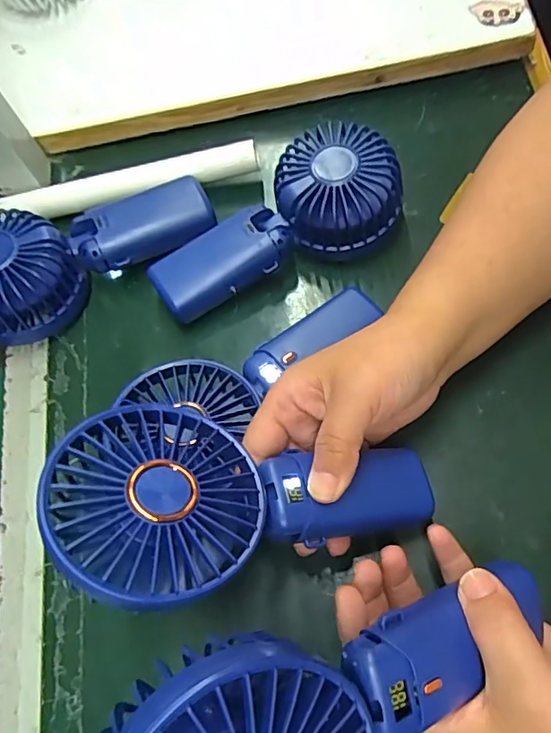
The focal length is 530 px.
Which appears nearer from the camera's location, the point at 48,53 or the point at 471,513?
the point at 471,513

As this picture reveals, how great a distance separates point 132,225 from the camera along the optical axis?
39.6 centimetres

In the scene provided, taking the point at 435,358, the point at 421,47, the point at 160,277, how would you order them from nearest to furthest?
the point at 435,358, the point at 160,277, the point at 421,47

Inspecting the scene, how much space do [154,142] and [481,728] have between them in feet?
1.525

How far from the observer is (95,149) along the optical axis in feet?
1.564

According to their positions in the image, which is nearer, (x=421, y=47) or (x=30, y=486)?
(x=30, y=486)

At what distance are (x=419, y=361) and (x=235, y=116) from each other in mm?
294

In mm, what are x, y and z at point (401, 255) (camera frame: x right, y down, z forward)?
(96, -72, 388)

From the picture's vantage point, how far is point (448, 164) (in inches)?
16.38

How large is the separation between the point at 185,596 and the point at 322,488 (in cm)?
7.9

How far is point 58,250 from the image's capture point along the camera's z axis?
383 millimetres

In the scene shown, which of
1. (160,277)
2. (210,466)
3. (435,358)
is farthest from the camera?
(160,277)

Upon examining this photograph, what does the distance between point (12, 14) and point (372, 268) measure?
0.384 metres

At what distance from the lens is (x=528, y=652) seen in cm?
16.2

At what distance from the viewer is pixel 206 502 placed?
8.65 inches

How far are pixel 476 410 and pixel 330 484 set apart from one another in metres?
0.134

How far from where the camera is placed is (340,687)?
15.3 centimetres

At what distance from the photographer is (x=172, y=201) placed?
1.336 feet

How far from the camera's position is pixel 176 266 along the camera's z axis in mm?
378

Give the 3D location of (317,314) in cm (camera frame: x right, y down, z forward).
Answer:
(3.1, -2.6, 34.5)

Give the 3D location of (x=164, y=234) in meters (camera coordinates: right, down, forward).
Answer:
(-0.070, -0.081, 0.398)

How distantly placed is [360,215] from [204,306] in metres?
0.119
